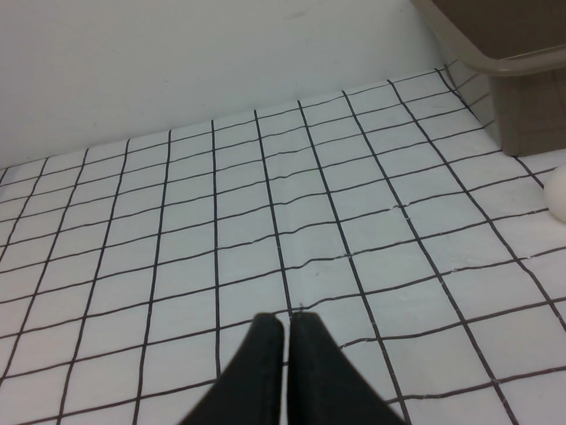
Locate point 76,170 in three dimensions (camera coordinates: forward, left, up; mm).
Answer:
(566, 220, 44)

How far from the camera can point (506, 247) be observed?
1.147ft

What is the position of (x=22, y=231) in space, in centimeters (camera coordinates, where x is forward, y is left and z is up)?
(49.2, 24.2, -1.7)

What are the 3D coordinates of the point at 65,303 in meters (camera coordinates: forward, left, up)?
(0.398, 0.164, -0.068)

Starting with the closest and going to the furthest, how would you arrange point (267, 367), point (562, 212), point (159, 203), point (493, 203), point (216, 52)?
point (267, 367), point (562, 212), point (493, 203), point (159, 203), point (216, 52)

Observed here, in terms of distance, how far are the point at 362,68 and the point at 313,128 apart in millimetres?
101

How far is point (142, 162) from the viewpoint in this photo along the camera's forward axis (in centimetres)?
55.0

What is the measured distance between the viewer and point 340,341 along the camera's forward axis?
316 mm

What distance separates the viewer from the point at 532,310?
30.7cm

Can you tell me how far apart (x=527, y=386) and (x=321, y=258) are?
155 millimetres

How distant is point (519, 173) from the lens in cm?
40.7

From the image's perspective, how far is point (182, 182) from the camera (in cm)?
50.4

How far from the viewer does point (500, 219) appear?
0.371m

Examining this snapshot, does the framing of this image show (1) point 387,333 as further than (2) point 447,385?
Yes

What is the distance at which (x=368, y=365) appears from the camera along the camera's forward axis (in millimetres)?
298

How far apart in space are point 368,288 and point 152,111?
35.3cm

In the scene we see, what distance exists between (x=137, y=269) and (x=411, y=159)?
0.243 meters

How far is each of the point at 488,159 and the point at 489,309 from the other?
6.28 inches

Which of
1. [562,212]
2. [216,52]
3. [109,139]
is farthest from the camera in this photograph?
[109,139]

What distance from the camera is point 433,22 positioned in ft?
1.481

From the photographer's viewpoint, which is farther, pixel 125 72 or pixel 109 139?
pixel 109 139

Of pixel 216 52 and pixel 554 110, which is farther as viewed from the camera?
pixel 216 52

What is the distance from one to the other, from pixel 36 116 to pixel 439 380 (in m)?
0.501
